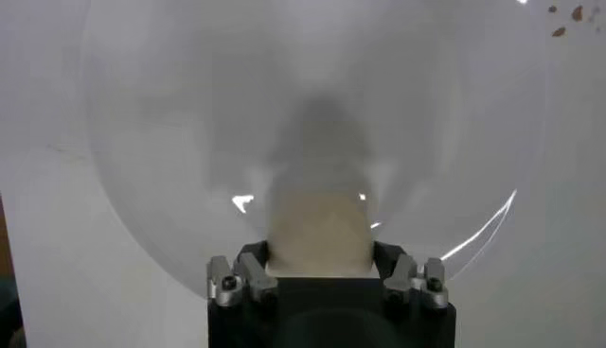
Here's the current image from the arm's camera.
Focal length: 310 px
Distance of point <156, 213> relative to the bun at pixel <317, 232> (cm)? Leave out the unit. 12.4
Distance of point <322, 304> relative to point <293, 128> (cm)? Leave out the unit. 13.3
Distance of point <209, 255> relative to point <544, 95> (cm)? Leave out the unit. 29.0
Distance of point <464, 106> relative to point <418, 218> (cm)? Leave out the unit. 9.5
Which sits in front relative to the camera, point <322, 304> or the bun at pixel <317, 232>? point <322, 304>
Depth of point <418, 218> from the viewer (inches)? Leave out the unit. 9.8
